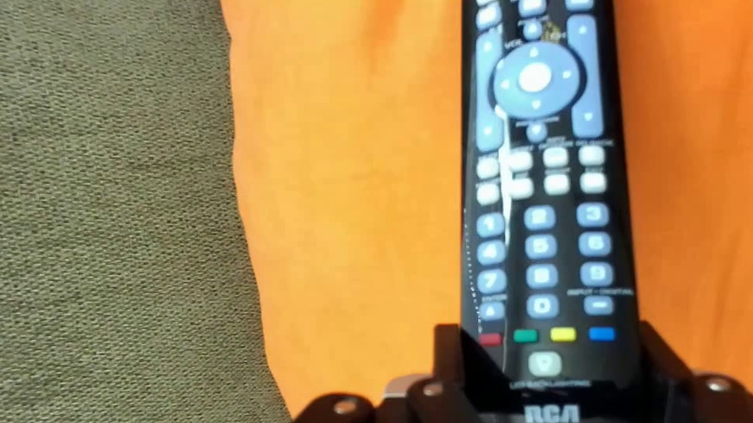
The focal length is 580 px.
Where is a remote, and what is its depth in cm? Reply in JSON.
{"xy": [549, 308], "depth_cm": 14.7}
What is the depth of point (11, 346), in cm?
31.7
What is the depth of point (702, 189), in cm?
20.9
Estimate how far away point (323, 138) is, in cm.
27.9
